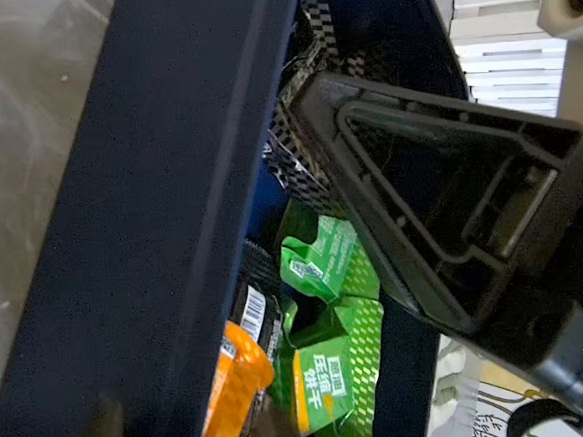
(1) Depth estimate for pixel <426, 271>, please.
Solution: 165 millimetres
(2) Depth estimate for pixel <352, 305>, please.
Solution: 261 millimetres
(3) Depth estimate for pixel <445, 231>, please.
Solution: 176 millimetres
(4) Depth estimate for pixel <127, 276>, please.
Solution: 110 millimetres
(5) Depth estimate for pixel <64, 421>, please.
Solution: 108 millimetres
(6) Depth estimate for pixel <184, 393>, please.
Solution: 100 millimetres
(7) Pixel <337, 372> — depth?
Solution: 238 millimetres
(8) Roughly how far is pixel <184, 393> from pixel <426, 271> in the actual scene?
Solution: 91 millimetres
